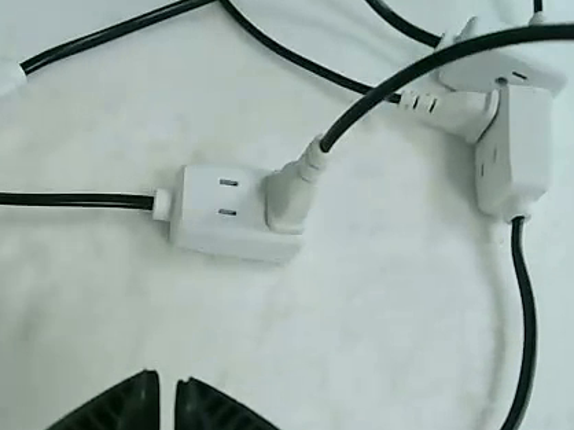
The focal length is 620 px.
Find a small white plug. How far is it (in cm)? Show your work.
Pixel: (464, 114)
Edges: (411, 116), (494, 117)
Size in the image = √((494 - 411)² + (117 - 116)²) = 83 px
True size ≈ 3.5 cm
Distance from the camera = focal length × true size / size in the image = 620 × 3.5 / 83 = 26.1 cm
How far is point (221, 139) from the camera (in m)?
0.257
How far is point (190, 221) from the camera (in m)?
0.217
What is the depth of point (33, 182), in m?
0.230
